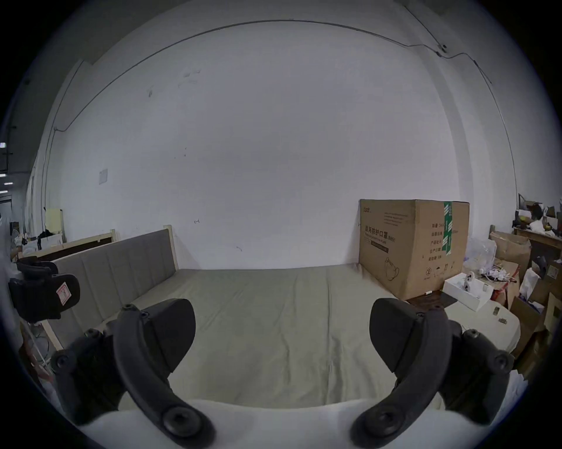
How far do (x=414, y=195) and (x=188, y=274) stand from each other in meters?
1.94

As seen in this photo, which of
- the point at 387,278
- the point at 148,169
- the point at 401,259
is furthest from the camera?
the point at 148,169

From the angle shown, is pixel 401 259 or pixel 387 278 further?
pixel 387 278

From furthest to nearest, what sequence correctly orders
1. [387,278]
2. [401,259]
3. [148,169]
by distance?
[148,169], [387,278], [401,259]

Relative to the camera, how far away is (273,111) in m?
1.06

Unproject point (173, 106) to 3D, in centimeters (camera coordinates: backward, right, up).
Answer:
(-103.5, -96.3, 105.9)

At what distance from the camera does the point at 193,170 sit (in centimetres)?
112.9

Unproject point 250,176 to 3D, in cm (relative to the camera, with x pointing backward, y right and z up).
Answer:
(-113.6, -21.3, 34.5)

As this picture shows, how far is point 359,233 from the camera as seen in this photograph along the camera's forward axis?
46.63 inches

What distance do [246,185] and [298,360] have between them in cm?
106.4

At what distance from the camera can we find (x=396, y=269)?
2.336ft

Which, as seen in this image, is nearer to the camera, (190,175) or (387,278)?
(387,278)

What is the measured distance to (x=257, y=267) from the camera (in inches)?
48.09

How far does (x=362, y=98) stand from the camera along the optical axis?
1004 millimetres

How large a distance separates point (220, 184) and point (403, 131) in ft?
5.19

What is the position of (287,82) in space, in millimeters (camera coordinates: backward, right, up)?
(-1007, 52, 1137)

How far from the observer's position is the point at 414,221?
579 mm

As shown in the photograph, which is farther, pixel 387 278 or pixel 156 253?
pixel 156 253

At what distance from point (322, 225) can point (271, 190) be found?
0.45 meters

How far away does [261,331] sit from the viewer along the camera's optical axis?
0.56 metres

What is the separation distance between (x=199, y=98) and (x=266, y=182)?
98.5 cm

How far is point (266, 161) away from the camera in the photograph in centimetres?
112.0

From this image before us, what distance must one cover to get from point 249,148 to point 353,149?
76.5 centimetres
